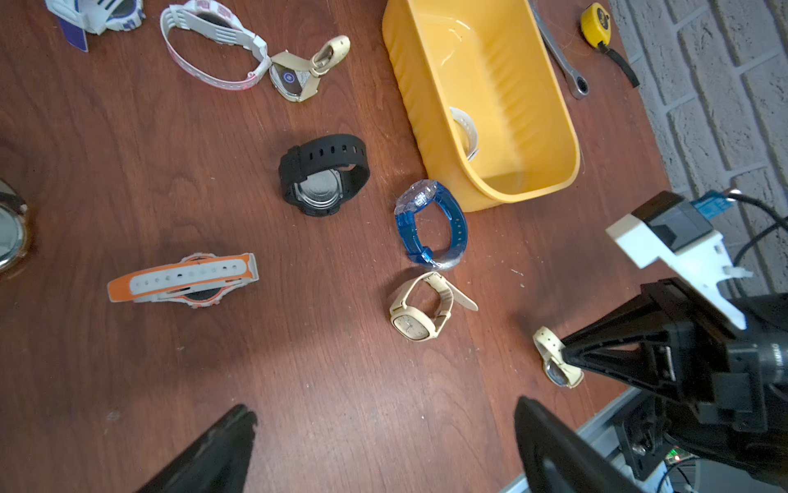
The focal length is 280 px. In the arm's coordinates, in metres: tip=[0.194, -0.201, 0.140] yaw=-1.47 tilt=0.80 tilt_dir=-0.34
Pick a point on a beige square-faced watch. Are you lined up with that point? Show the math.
Beige square-faced watch: at (420, 314)
Spot straight below the gripper: (320, 359)
Gap right in the image ≈ 0.071 m
Gap up in the image ≈ 0.032 m
Image right, in the arm's axes = (cos(yaw), sin(yaw)) = (cos(-1.47), sin(-1.47)) = (0.101, -0.995)
Image up, in the arm's axes = (-sin(yaw), cos(yaw)) = (0.995, 0.101)
Move = gap right * image right + gap up * image up = 0.071 * (0.101, -0.995) + 0.032 * (0.995, 0.101) = (0.039, -0.067) m
New position = tip + move = (0.194, -0.201) + (0.039, -0.067) = (0.233, -0.268) m
Length of the move = sqrt(0.039^2 + (-0.067)^2) = 0.078 m
Lined up (within 0.02 m)? 0.078 >= 0.02, so no
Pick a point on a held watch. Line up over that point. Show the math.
Held watch: at (555, 358)
Spot straight below the gripper: (320, 359)
Gap right in the image ≈ 0.226 m
Gap up in the image ≈ -0.007 m
Image right, in the arm's axes = (cos(yaw), sin(yaw)) = (cos(-1.47), sin(-1.47)) = (0.101, -0.995)
Image up, in the arm's axes = (-sin(yaw), cos(yaw)) = (0.995, 0.101)
Move = gap right * image right + gap up * image up = 0.226 * (0.101, -0.995) + (-0.007) * (0.995, 0.101) = (0.016, -0.226) m
New position = tip + move = (0.194, -0.201) + (0.016, -0.226) = (0.210, -0.427) m
Length of the move = sqrt(0.016^2 + (-0.226)^2) = 0.227 m
Lined up already (within 0.02 m)? 0.227 >= 0.02, so no
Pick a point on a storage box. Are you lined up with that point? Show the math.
Storage box: at (571, 140)
Spot straight below the gripper: (320, 359)
Gap right in the image ≈ 0.241 m
Gap up in the image ≈ 0.202 m
Image right, in the arm's axes = (cos(yaw), sin(yaw)) = (cos(-1.47), sin(-1.47)) = (0.101, -0.995)
Image up, in the arm's axes = (-sin(yaw), cos(yaw)) = (0.995, 0.101)
Move = gap right * image right + gap up * image up = 0.241 * (0.101, -0.995) + 0.202 * (0.995, 0.101) = (0.225, -0.219) m
New position = tip + move = (0.194, -0.201) + (0.225, -0.219) = (0.419, -0.420) m
Length of the move = sqrt(0.225^2 + (-0.219)^2) = 0.314 m
Lined up (within 0.02 m)? 0.314 >= 0.02, so no
